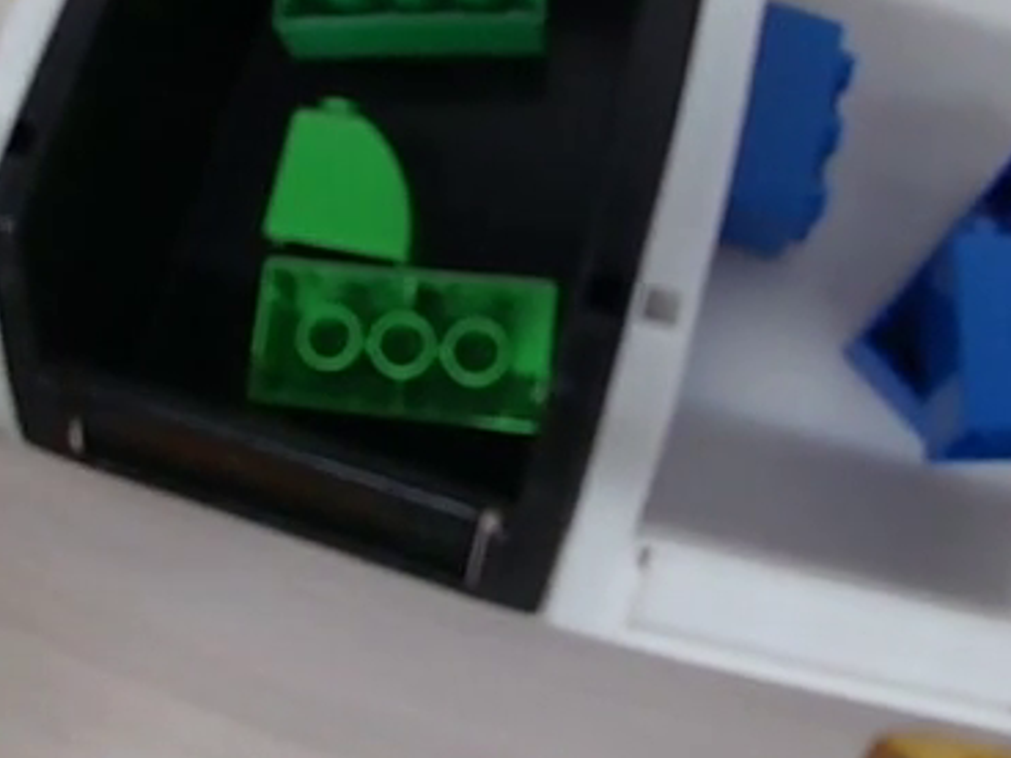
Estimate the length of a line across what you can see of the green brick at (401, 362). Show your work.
Real span ≈ 3.1 cm
Endpoints: (396, 415), (412, 270)
Span in the image = √((412 - 396)² + (415 - 270)²) = 146 px
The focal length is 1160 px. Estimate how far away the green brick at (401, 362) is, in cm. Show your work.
Depth = focal length · real span / span in the image = 1160 · 3.1 / 146 = 24.6 cm
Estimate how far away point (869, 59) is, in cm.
26.9
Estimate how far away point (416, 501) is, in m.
0.22
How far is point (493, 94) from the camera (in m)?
0.28
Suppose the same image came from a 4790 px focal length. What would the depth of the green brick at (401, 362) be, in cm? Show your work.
Depth = focal length · real span / span in the image = 4790 · 3.1 / 146 = 101.7 cm
